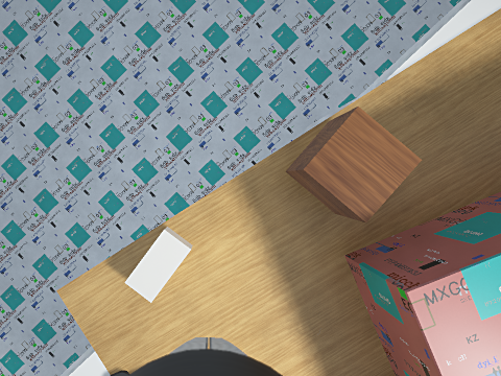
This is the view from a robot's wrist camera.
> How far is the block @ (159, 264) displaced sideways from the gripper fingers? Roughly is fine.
Around 4 cm left.
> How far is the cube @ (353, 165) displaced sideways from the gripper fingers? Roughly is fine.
Around 9 cm right.
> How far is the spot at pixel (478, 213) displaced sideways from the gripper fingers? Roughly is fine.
Around 19 cm right.
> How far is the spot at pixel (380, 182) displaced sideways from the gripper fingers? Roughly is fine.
Around 11 cm right.
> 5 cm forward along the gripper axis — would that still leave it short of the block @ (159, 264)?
yep
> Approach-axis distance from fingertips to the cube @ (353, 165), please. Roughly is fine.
Approximately 5 cm.
